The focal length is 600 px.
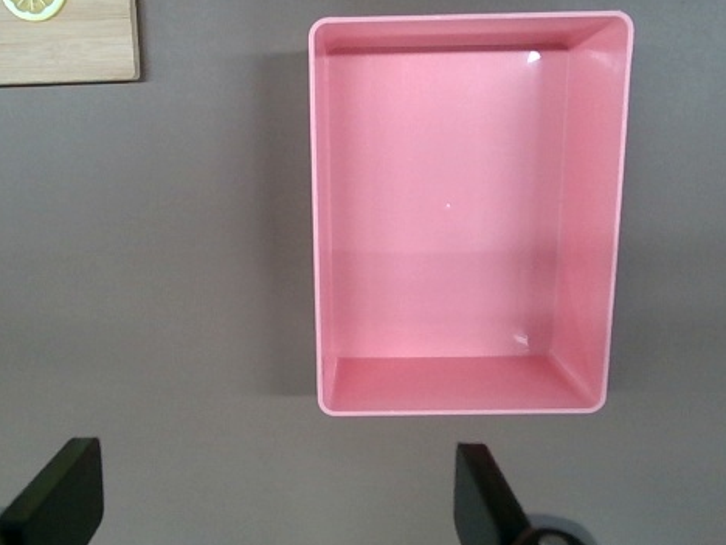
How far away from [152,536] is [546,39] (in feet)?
2.091

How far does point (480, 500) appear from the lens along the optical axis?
0.418ft

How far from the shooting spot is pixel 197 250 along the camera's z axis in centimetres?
57.4

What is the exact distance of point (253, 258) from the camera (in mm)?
578

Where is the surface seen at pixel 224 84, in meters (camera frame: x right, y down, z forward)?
(-0.128, -0.173, 0.536)

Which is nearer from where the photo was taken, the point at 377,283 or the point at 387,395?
the point at 387,395

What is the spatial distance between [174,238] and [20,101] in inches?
7.52

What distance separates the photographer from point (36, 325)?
23.14 inches

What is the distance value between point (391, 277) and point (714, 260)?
0.309m

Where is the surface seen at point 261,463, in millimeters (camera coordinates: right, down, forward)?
(-107, 199, 634)

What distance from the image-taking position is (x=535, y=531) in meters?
0.115

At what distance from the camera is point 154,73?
20.88 inches

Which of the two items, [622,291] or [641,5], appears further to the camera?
[622,291]

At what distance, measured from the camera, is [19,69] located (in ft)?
1.690

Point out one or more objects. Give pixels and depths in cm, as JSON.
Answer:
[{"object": "bin", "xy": [475, 396], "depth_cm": 53.8}]

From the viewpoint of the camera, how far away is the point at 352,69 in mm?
537

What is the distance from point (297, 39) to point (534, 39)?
0.681ft

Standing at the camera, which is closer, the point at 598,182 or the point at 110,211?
the point at 598,182
